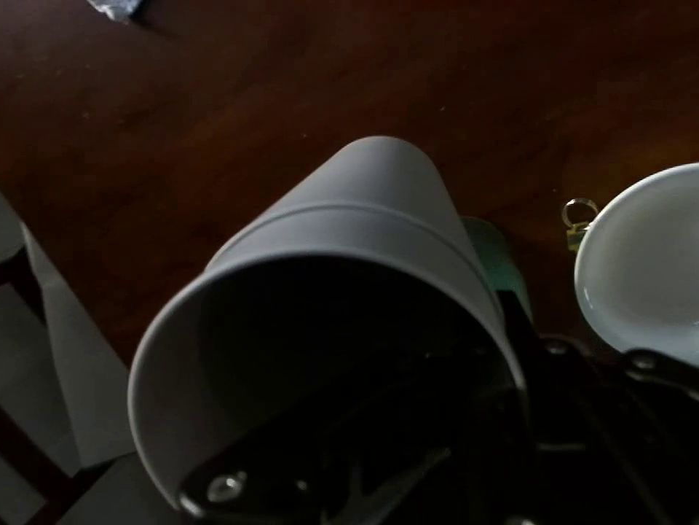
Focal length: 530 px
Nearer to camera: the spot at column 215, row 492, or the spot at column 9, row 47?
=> The spot at column 215, row 492.
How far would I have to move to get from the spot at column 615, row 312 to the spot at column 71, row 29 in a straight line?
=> 44.2 cm.
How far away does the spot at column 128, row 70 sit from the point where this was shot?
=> 41.8 cm.
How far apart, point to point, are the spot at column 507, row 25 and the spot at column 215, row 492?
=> 33.9 cm.
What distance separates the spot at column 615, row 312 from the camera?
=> 34.2 cm.
